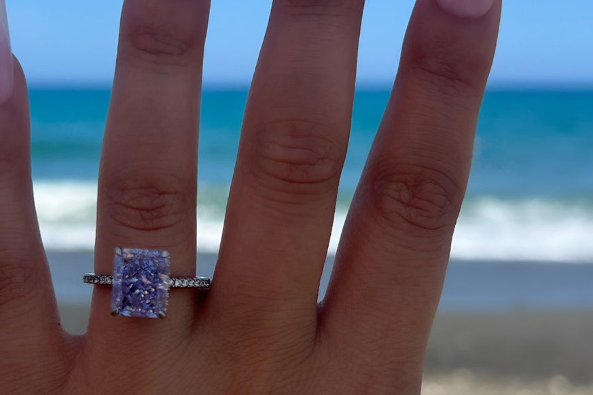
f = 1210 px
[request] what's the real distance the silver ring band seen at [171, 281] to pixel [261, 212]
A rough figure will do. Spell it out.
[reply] Eighteen millimetres.
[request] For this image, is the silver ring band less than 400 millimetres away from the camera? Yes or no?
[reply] Yes.
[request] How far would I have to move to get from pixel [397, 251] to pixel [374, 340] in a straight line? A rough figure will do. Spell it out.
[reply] Fifteen millimetres.
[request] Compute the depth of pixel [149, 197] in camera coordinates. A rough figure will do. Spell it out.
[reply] One hundred ninety-two millimetres.
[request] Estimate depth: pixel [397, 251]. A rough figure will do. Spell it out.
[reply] One hundred ninety-nine millimetres.
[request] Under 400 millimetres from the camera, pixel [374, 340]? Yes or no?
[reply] Yes.
